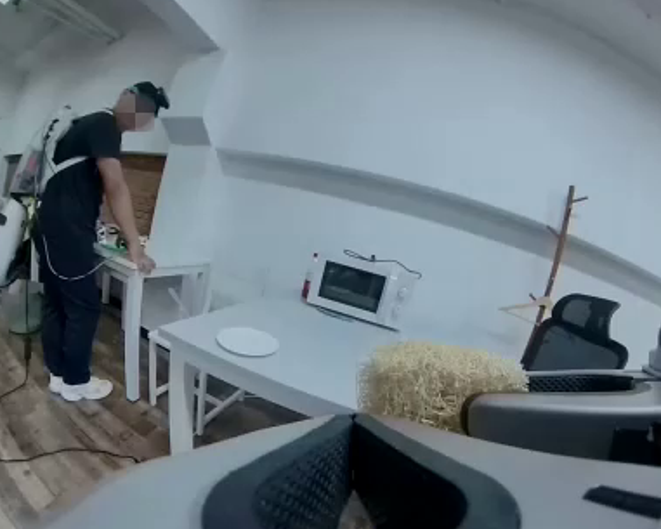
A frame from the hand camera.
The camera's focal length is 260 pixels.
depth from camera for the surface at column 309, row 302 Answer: 1.15 meters
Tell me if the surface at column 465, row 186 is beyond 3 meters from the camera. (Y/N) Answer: N
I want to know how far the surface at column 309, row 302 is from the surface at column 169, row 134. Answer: 1.62 meters
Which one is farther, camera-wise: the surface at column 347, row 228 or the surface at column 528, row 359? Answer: the surface at column 347, row 228
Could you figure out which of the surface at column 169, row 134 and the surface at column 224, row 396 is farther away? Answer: the surface at column 169, row 134
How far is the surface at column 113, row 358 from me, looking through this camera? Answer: 1.44 meters
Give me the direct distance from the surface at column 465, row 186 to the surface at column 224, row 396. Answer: 1.84 meters
